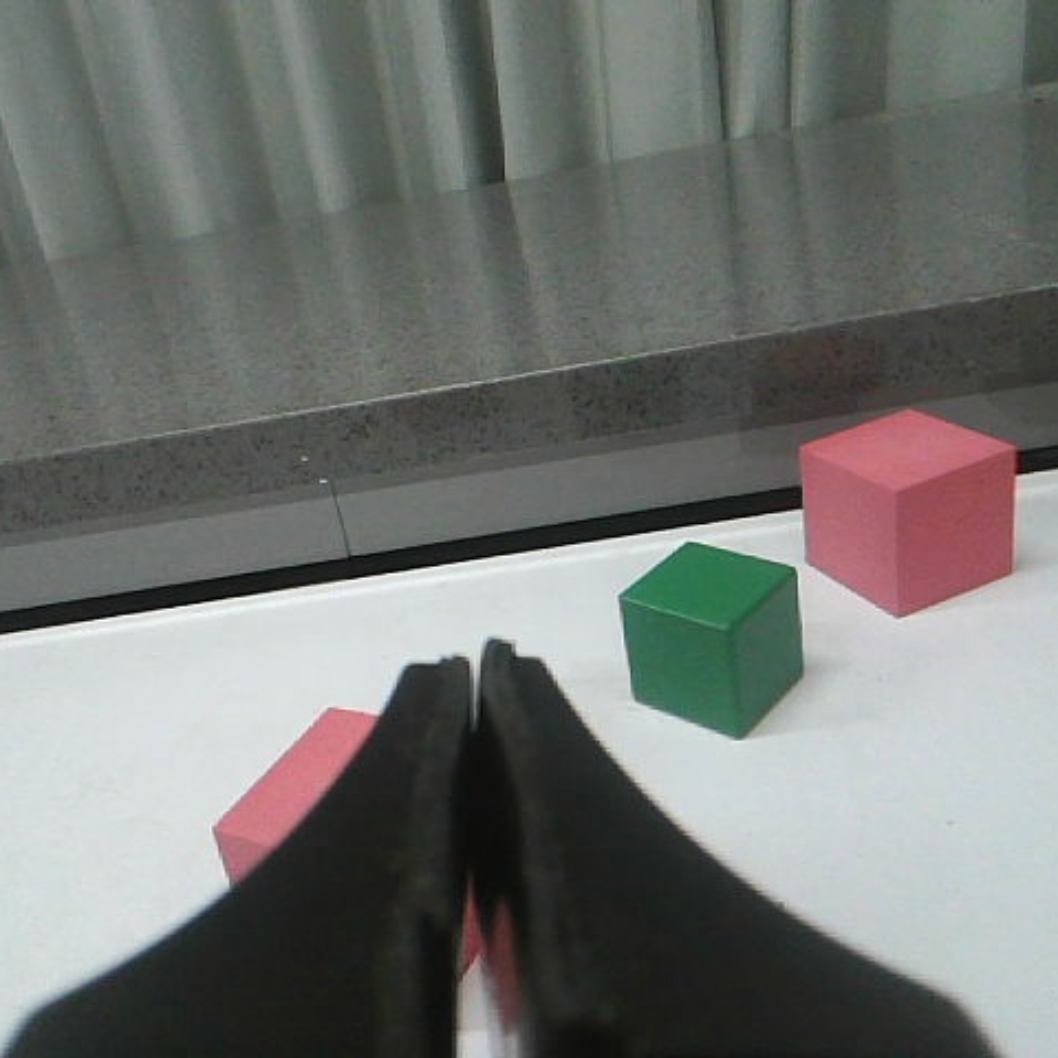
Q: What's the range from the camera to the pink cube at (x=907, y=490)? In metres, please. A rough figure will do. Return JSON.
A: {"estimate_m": 0.43}
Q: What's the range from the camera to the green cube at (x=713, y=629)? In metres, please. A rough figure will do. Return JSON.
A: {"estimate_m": 0.39}
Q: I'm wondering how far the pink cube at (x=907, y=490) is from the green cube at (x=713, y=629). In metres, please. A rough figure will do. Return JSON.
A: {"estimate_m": 0.11}
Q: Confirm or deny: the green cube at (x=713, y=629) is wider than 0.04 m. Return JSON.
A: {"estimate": true}
